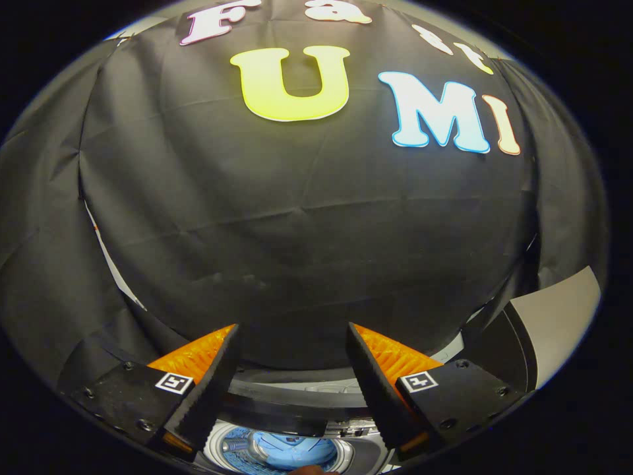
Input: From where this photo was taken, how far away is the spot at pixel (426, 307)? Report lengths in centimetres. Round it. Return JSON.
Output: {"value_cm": 70}
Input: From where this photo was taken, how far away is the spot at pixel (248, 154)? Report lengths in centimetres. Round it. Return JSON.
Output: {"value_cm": 47}
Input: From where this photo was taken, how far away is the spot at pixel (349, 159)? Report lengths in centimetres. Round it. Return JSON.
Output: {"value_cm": 51}
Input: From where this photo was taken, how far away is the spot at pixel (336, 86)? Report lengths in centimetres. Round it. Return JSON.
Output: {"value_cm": 42}
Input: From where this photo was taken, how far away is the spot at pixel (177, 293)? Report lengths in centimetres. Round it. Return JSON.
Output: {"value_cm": 52}
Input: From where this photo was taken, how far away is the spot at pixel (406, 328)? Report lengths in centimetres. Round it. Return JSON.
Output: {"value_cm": 74}
